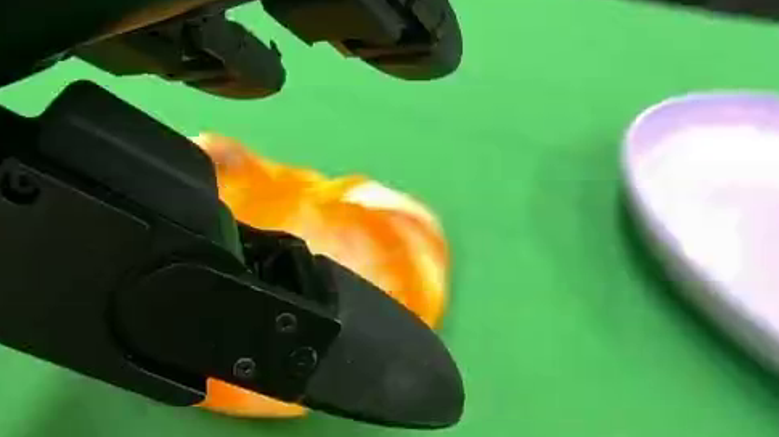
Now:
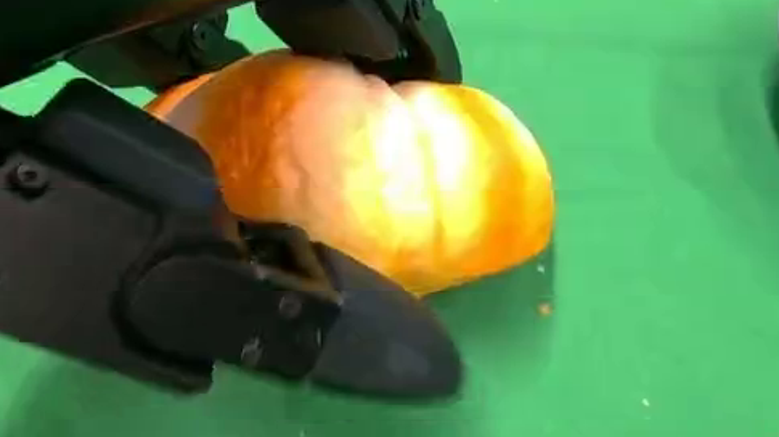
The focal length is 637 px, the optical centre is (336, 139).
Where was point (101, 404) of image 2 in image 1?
[47, 369]
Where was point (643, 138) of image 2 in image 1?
[515, 217]
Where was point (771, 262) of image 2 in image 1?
[594, 315]
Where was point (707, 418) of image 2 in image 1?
[525, 418]
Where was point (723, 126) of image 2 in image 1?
[578, 214]
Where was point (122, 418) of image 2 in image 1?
[64, 381]
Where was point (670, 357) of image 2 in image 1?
[506, 374]
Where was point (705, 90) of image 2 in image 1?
[569, 187]
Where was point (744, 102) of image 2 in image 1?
[597, 199]
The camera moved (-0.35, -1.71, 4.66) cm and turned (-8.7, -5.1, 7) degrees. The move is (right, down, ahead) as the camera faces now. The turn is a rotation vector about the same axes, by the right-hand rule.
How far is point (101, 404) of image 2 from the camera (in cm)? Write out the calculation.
In image 1: (47, 369)
Lens distortion: small
Without the rotation = (47, 369) rotated by (8.7, 5.1, -7) degrees = (146, 286)
Shift in y = 286 - 404 = -118 px
Pixels from centre = 286 - 139 = 147 px
Depth = (focal length * move down - pixels from centre * move ahead) / shift = (637 * (-1.71) - 147 * 4.66) / (-118) = (-1089.27 - 685.02) / (-118) = -1774.29 / (-118) = 15.0 cm
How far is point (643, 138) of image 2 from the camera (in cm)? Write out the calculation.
In image 1: (515, 217)
Lens distortion: small
Without the rotation = (515, 217) rotated by (8.7, 5.1, -7) degrees = (579, 94)
Shift in x = 579 - 643 = -64 px
Pixels from centre = 579 - 336 = 243 px
Depth = (focal length * move right - pixels from centre * move ahead) / shift = (637 * (-0.35) - 243 * 4.66) / (-64) = (-222.95 - 1132.38) / (-64) = -1355.33 / (-64) = 21.2 cm
